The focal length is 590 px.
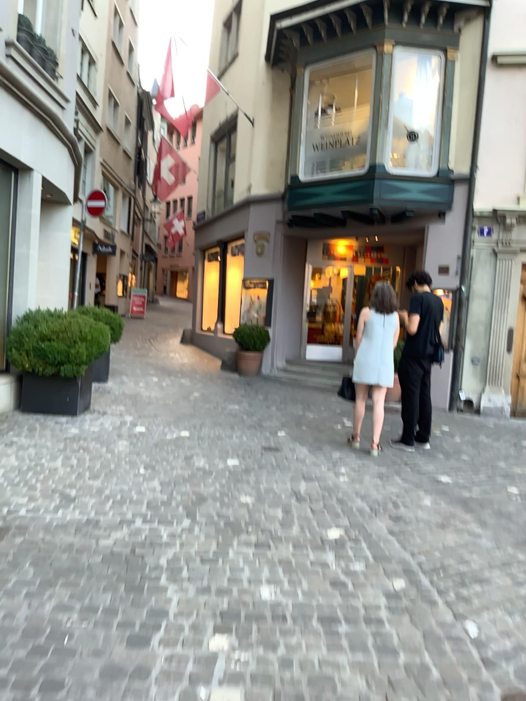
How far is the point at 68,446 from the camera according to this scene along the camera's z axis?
483 centimetres

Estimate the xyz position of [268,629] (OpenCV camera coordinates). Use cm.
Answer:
(3, 118, 241)

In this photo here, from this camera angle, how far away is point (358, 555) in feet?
10.6

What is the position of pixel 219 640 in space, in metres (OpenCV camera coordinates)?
(-0.17, 1.17, 2.31)

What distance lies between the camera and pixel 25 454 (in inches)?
178

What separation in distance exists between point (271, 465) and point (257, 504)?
3.03 feet

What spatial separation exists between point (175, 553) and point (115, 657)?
93 cm

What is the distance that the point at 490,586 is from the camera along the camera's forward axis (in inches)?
116

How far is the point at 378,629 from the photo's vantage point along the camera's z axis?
2.48 m

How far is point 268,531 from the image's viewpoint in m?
3.48

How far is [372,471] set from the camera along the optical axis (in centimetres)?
495

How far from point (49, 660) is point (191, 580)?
800 millimetres

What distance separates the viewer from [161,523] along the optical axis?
11.4 ft

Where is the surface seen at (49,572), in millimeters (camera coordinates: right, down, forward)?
(-996, 1076, 2752)

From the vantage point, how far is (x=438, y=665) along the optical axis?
2.25m
